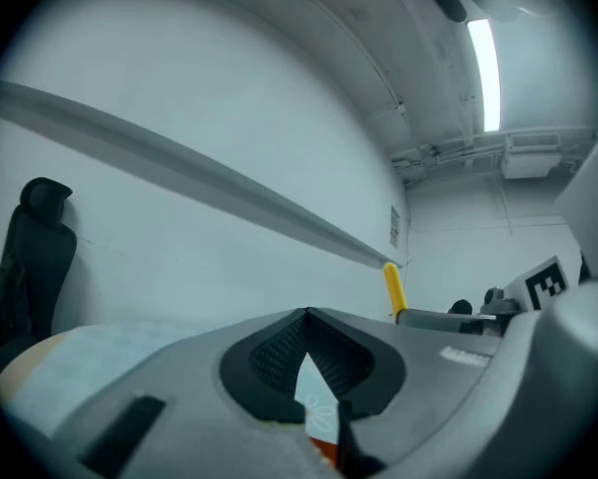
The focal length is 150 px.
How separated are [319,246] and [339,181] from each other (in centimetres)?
54.0

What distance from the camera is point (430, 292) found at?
189.4cm

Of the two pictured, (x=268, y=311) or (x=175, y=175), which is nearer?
(x=175, y=175)

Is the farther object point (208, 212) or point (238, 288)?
point (238, 288)

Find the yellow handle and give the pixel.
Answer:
[394,289]

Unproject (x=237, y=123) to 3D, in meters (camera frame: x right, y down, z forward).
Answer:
(-0.308, -0.580, 0.619)

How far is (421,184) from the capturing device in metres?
2.374

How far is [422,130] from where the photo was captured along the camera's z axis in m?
1.517

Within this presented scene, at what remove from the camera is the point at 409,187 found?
2.532 meters

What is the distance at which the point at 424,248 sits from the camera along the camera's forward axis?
2149 mm

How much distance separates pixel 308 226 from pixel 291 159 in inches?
19.11

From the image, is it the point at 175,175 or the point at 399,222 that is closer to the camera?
the point at 175,175

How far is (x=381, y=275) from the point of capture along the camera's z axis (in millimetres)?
2035

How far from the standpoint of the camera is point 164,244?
0.563m

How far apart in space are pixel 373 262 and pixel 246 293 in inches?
64.54

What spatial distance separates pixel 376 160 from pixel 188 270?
85.99 inches

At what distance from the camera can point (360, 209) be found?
1.337 meters

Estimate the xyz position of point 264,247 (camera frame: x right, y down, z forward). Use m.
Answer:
(-0.205, 0.049, 0.898)
